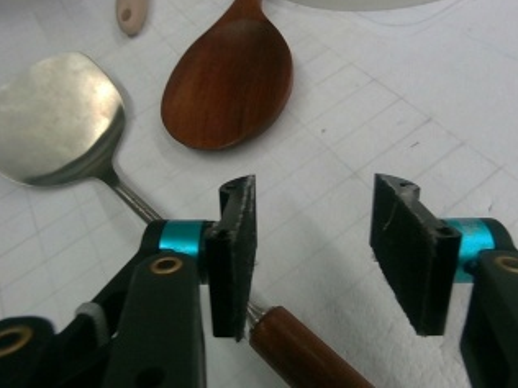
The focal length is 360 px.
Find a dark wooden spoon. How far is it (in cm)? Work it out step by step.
Position in the image: (227, 94)
Edges: (179, 140), (280, 32)
Size in pixels = sqrt((280 - 179)^2 + (140 - 32)^2) = 148 px
Real size ≈ 8.1 cm
Distance from the camera = focal length * real size / size in pixels = 360 * 8.1 / 148 = 19.7 cm
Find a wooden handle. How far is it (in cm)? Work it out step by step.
Position in the image: (131, 15)
Edges: (117, 15), (145, 15)
Size in pixels = 145 - 117 = 28 px
Real size ≈ 1.9 cm
Distance from the camera = focal length * real size / size in pixels = 360 * 1.9 / 28 = 24.4 cm
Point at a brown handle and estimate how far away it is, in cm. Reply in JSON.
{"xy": [305, 362], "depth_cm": 10.9}
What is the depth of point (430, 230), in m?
0.073
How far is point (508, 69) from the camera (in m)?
0.178
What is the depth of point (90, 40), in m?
0.270
